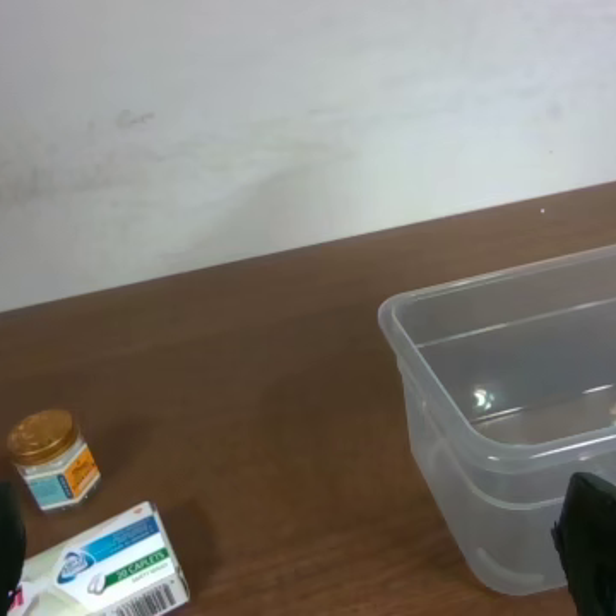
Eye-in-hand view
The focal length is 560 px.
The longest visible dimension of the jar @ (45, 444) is 5.9 centimeters.
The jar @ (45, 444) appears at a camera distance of 31.4 centimeters.
